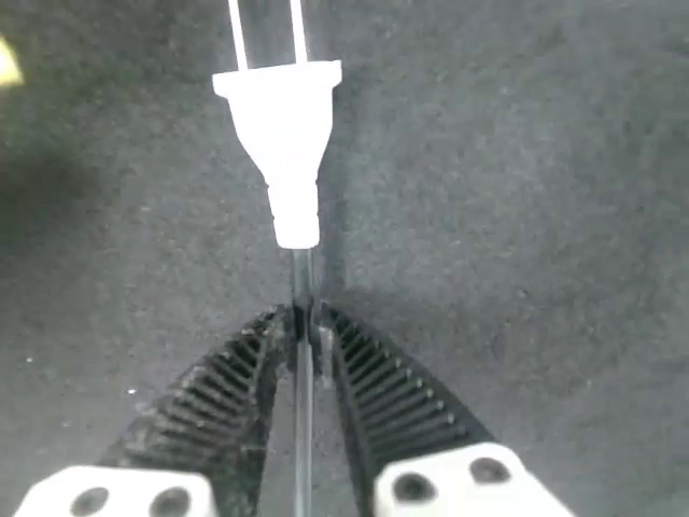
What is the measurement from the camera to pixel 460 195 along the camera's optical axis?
0.392 feet

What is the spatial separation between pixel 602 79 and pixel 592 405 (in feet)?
0.310

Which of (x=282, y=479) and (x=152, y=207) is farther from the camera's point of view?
(x=282, y=479)

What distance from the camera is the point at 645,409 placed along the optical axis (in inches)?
5.86

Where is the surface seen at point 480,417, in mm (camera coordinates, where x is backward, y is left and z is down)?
(-148, -43, 50)

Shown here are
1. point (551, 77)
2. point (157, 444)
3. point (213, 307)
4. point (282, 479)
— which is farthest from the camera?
point (282, 479)

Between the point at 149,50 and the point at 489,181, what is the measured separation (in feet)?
0.270

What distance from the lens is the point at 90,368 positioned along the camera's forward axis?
0.138m

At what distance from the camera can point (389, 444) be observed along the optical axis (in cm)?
8.4

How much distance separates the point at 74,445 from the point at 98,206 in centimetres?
8.0

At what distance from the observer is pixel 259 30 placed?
0.341ft

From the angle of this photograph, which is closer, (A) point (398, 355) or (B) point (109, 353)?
(A) point (398, 355)

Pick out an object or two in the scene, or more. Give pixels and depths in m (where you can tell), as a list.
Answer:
- thin cord (304, 275)
- white two-prong plug (281, 129): 0.098 m

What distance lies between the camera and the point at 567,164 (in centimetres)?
11.7

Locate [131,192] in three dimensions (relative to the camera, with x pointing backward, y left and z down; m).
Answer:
(-0.118, 0.050, -0.014)

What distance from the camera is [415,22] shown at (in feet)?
0.339

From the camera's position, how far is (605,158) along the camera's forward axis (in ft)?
0.382

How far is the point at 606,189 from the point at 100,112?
12.0 centimetres
